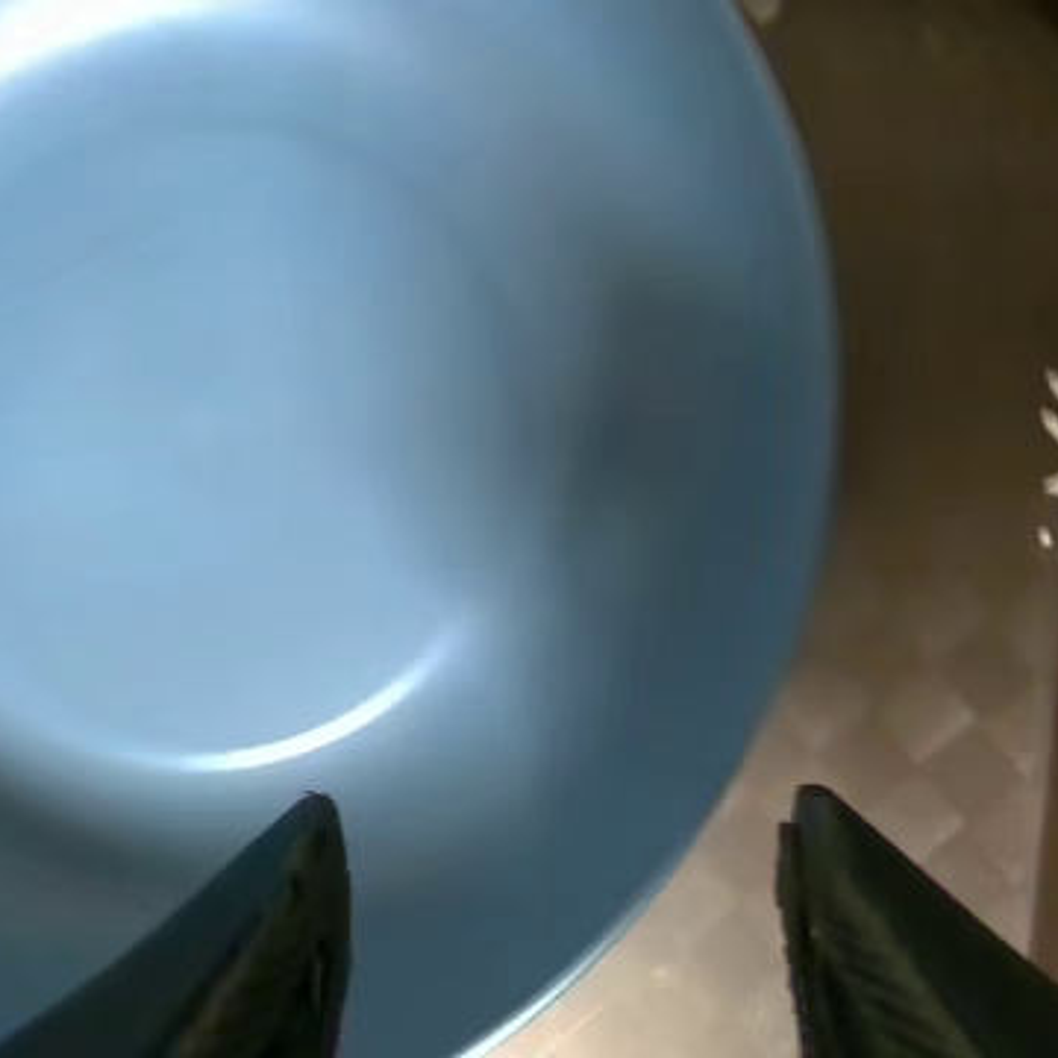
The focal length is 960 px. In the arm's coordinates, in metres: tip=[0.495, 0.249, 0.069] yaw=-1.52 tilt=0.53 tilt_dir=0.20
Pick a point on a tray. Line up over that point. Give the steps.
Tray: at (1021, 127)
Spot straight below the gripper: (568, 802)
Offset right in the picture ≈ 0.077 m
Offset up in the picture ≈ 0.111 m
Picture right, in the arm's axes = (cos(yaw), sin(yaw)) = (cos(-1.52), sin(-1.52)) = (0.051, -0.999)
Picture up, in the arm's axes = (-sin(yaw), cos(yaw)) = (0.999, 0.051)
Move = offset right × picture right + offset up × picture up = 0.077 × (0.051, -0.999) + 0.111 × (0.999, 0.051) = (0.115, -0.071) m
Goal = tip + move = (0.495, 0.249) + (0.115, -0.071) = (0.610, 0.178) m
Distance to move = √(0.115² + (-0.071)²) = 0.135 m
Lined up before the move (within 0.02 m)? 0.135 ≥ 0.02, so no
